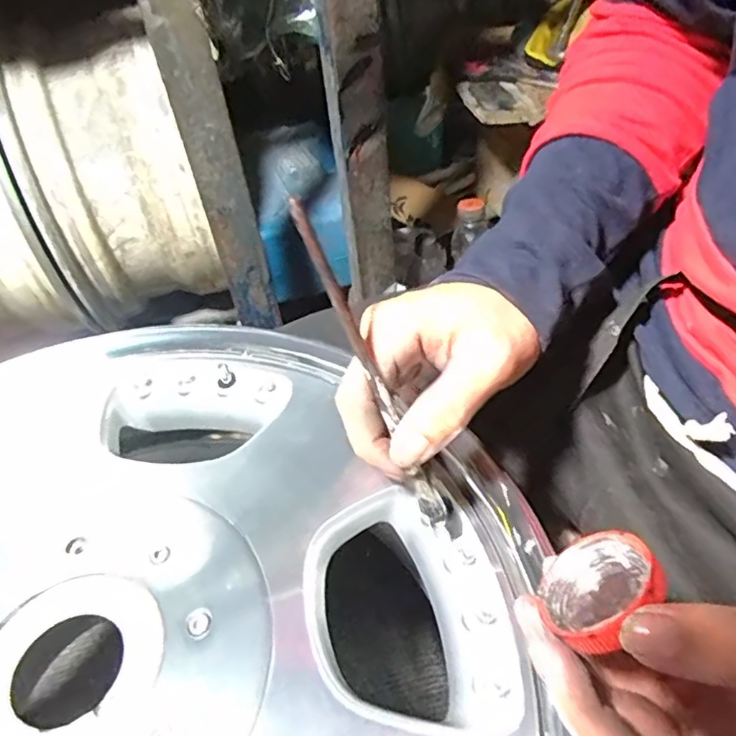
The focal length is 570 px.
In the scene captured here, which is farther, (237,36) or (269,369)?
(237,36)

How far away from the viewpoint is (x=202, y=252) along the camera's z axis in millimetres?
659

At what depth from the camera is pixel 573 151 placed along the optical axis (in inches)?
13.16

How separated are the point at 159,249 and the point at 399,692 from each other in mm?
509

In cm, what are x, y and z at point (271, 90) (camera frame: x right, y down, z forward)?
(-19.8, -56.8, 116.7)

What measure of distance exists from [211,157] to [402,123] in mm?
877

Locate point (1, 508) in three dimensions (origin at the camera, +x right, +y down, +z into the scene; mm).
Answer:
(-215, 82, 334)

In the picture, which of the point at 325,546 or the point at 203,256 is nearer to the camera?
the point at 325,546

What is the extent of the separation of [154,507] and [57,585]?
5.7cm

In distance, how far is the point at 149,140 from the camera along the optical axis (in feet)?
1.93

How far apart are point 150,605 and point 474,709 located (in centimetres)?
15.9

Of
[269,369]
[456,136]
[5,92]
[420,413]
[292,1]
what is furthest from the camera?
[456,136]

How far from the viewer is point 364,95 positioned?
573 millimetres

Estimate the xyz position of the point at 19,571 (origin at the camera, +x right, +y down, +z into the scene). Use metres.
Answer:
(-0.180, 0.105, 0.295)

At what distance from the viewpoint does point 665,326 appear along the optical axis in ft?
1.11

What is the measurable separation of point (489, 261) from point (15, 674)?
30.1 cm

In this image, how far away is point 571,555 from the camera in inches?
8.99

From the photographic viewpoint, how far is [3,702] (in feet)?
0.82

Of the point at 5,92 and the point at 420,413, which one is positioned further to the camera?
the point at 5,92

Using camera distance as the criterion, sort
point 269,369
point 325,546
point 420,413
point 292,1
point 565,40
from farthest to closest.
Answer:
point 565,40 > point 292,1 > point 269,369 > point 325,546 > point 420,413

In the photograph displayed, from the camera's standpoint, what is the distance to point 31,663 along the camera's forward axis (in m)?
0.26

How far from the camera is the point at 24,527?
1.050 ft

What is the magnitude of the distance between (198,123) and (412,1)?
833 millimetres
